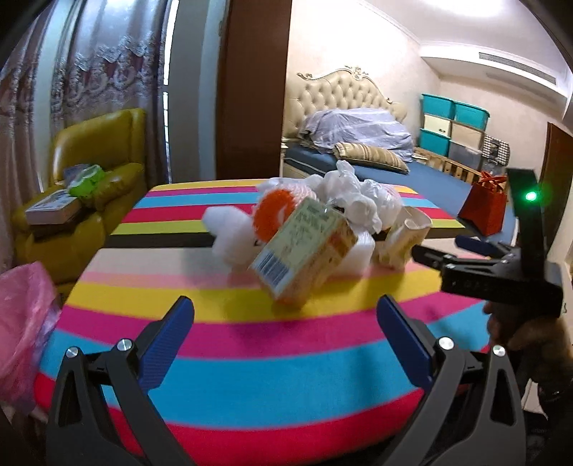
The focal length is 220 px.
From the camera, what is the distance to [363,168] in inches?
54.08

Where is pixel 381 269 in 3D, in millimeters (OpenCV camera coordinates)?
(129, 45, 279)

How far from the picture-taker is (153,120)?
1305mm

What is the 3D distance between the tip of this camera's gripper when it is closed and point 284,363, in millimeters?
80

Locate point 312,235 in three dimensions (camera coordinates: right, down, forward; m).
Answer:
(0.022, 0.000, 0.190)

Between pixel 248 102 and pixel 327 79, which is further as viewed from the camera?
pixel 327 79

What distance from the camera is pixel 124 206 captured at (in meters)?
0.820

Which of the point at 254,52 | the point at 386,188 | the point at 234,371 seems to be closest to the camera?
the point at 234,371

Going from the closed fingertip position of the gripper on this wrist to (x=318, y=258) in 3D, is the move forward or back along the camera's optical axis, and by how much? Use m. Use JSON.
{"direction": "forward", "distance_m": 0.059}

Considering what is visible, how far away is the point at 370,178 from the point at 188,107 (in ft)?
4.303

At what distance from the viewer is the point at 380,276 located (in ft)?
0.874

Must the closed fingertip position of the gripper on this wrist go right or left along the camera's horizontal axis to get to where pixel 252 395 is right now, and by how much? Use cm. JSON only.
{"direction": "left", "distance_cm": 2.6}

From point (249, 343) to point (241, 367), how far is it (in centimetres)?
2.5

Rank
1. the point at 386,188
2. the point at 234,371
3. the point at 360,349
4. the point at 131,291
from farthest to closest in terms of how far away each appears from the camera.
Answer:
the point at 386,188, the point at 131,291, the point at 360,349, the point at 234,371

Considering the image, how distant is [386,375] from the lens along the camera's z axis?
15.0 cm

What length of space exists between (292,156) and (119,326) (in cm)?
192.7

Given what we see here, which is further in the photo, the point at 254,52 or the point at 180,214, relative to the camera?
the point at 254,52

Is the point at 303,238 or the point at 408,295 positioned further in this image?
the point at 408,295

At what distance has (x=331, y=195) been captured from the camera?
0.924ft

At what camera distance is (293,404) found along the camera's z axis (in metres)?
0.131

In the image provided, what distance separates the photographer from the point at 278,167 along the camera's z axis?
90.9 cm

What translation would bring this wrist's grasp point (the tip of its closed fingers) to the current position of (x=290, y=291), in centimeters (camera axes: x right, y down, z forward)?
(0.4, 1.3, 5.7)

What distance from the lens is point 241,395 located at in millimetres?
134

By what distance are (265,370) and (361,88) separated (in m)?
2.702

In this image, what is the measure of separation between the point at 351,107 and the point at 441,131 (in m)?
1.572

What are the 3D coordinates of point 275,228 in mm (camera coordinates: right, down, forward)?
(-12, -8, 234)

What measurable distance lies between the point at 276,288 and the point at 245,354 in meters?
0.066
